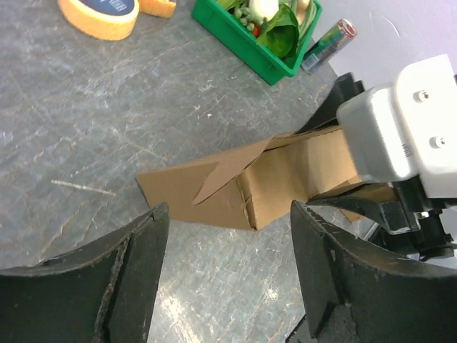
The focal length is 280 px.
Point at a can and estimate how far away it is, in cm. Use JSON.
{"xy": [341, 32], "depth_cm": 61.2}
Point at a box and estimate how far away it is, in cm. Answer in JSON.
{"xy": [243, 187], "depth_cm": 21.6}
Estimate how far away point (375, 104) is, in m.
0.115
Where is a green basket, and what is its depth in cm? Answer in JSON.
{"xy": [208, 13], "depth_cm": 52.6}
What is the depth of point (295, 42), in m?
0.602
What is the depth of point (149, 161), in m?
0.387
